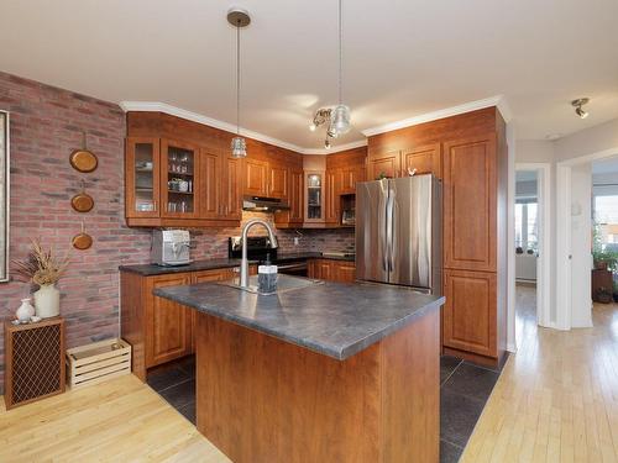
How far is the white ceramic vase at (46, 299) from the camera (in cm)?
253.7
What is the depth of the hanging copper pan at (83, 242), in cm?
288.6
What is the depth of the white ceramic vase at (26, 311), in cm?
243.9
